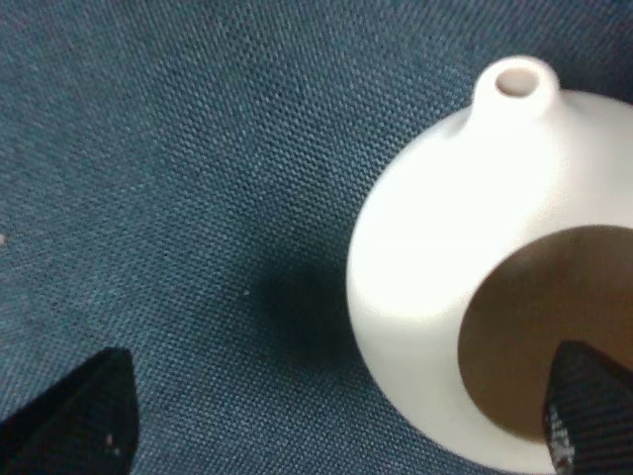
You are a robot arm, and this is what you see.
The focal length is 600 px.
From the look of it, pixel (x=451, y=206) is 11.0 cm from the camera.
The camera is separated from the teapot at pixel (x=445, y=237) by 11.1 cm.
The estimated distance from the teapot at pixel (x=445, y=237) to pixel (x=314, y=116) is 6.2 cm.
Seen from the camera, pixel (x=191, y=416) lies at a depth of 18.7 cm.
Pixel (x=566, y=423) lies at a distance from pixel (x=603, y=160) of about 4.6 cm.
